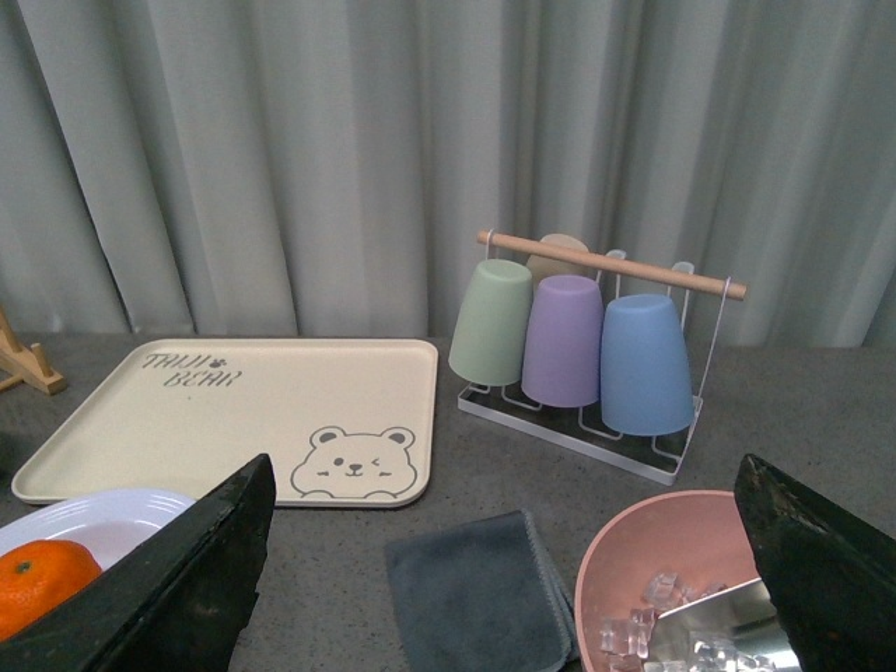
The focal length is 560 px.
In the wrist camera view, aligning the jaws with the orange takes a move of 26.5 cm left and 23.0 cm down.
Relative to the jaws, the side-to-side position of the pink bowl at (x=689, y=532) is 15.4 cm right.
Along the camera's viewing axis, the pink bowl is 37.5 cm out.
In the tool frame, the up-or-down offset from the tool line to the pink bowl is 22.9 cm down.
Only counting the approach direction, the orange is forward of the fingertip plane by 15.2 cm.
